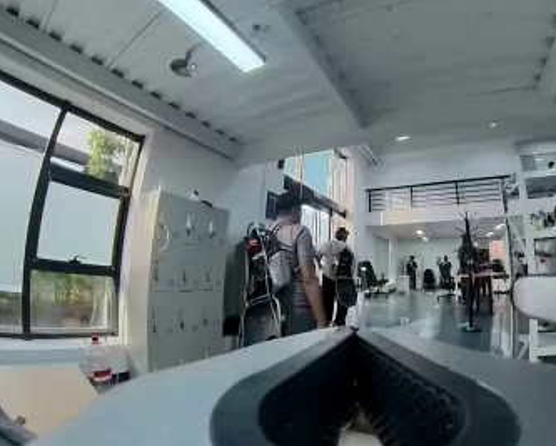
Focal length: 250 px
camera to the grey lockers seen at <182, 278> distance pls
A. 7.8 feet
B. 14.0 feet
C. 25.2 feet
A
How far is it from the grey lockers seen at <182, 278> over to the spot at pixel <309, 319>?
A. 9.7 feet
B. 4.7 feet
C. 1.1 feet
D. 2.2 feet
B
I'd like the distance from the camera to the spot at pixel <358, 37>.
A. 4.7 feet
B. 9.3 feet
A
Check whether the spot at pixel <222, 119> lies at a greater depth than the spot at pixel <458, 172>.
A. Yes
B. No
B
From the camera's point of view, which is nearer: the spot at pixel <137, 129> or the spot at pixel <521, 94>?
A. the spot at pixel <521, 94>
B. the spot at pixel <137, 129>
A
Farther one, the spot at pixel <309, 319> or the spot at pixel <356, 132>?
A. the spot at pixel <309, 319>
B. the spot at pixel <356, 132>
B
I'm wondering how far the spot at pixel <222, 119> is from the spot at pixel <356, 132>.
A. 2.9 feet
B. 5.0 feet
B
